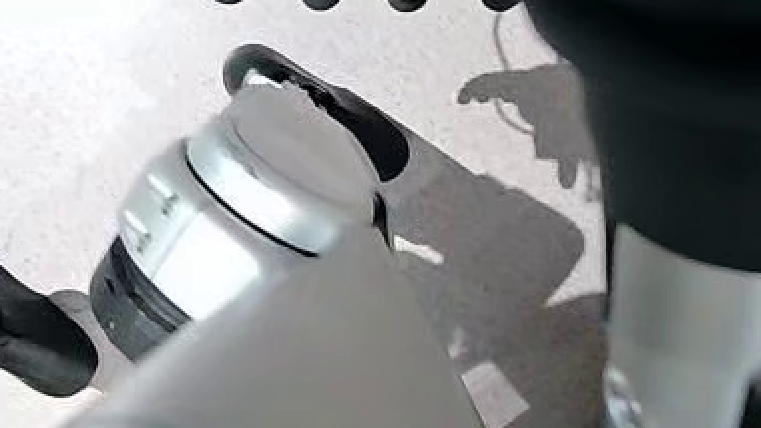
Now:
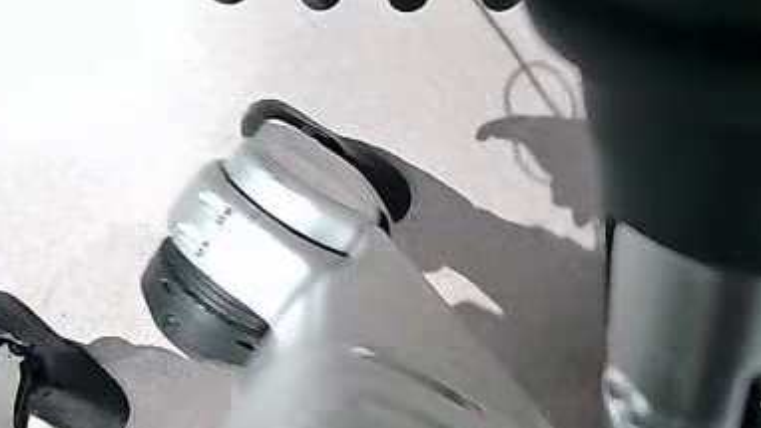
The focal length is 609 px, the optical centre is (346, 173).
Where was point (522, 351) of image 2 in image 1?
[509, 320]
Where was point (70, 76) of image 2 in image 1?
[34, 1]
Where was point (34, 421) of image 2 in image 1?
out of view
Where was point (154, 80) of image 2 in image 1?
[127, 11]
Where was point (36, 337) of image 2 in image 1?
out of view
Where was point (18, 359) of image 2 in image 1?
out of view
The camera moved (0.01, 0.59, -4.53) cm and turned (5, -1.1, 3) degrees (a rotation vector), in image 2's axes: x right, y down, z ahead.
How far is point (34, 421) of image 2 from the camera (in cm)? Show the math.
Match in image 1: out of view, so can't triangulate
Depth ≈ 67.4 cm
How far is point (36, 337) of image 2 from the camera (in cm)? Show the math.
Match in image 1: out of view, so can't triangulate
Depth ≈ 62.2 cm
